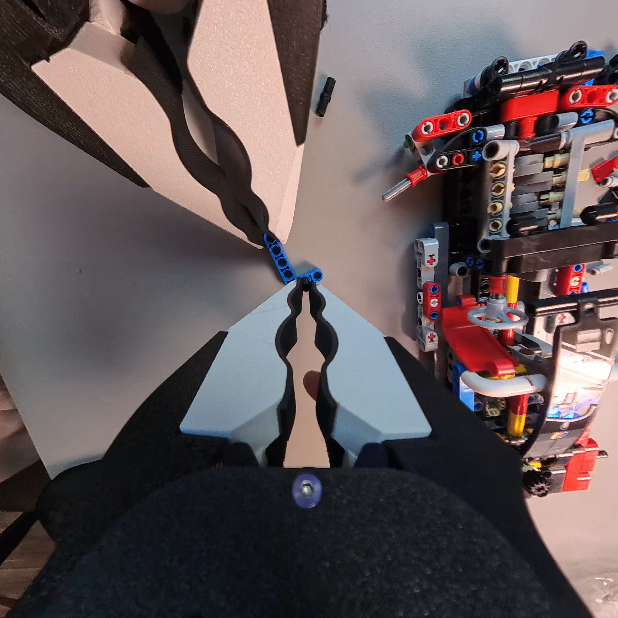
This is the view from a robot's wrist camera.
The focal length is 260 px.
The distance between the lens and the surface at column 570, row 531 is 251 millimeters.
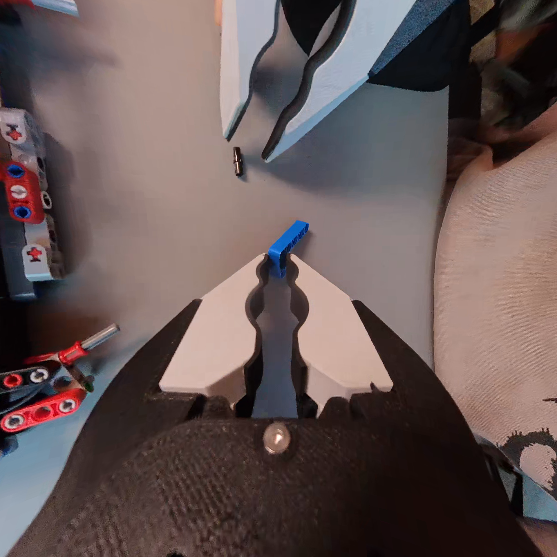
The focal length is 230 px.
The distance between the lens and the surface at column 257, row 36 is 95 millimeters.
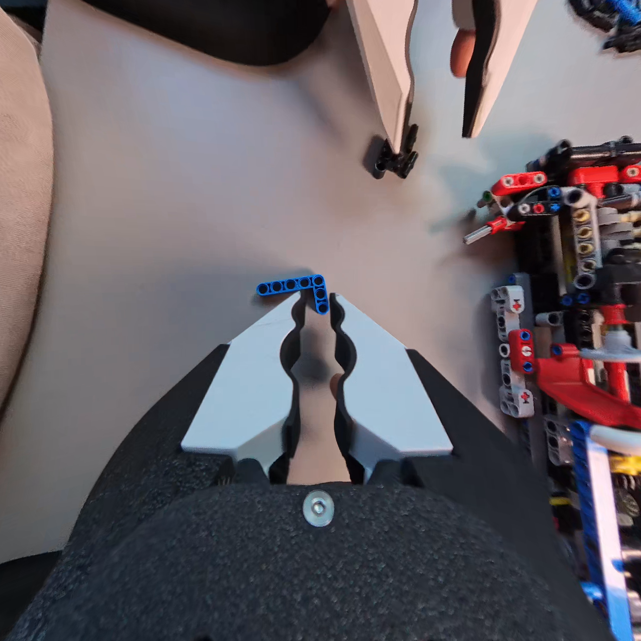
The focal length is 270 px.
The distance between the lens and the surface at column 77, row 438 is 155 millimeters.
